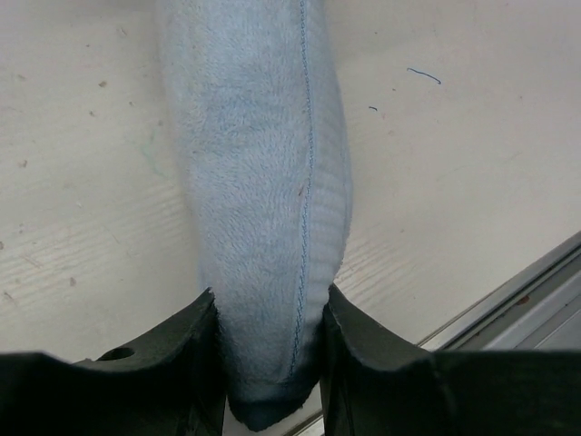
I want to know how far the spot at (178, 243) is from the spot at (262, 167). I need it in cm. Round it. That's roughly 8 cm.
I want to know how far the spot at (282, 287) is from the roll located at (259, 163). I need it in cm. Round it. That's roughly 4 cm.
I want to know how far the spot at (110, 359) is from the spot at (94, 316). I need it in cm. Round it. That's roughly 10 cm.
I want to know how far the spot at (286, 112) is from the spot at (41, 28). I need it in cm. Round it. That's roughly 14 cm.
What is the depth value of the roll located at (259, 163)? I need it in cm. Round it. 10 cm or so.
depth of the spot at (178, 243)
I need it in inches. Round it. Looks like 6 in.
